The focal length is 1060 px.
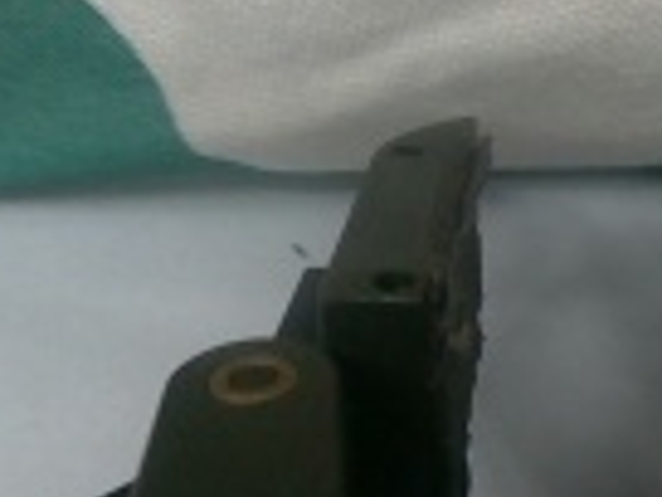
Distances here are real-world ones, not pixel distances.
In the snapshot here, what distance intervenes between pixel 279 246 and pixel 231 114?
19 mm

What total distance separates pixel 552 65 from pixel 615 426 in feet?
0.13

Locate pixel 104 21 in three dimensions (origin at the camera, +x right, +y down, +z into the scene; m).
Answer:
(-0.022, -0.022, 0.107)

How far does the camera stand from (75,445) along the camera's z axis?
11.6cm

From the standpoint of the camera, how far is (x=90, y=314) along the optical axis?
12.2cm

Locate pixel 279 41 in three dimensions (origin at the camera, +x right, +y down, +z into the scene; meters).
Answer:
(-0.005, -0.020, 0.105)

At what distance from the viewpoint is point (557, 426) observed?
0.11 metres

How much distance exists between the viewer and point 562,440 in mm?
110

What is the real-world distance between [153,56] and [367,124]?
2.2cm

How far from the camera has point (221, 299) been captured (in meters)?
0.12

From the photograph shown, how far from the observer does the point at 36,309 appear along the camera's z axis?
123 mm

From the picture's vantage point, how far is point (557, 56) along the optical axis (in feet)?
0.33

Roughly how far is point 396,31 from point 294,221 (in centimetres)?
3.2

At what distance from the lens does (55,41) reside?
11.0 centimetres

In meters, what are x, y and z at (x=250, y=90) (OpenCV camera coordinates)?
(-0.008, -0.016, 0.109)

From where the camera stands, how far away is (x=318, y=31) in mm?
103
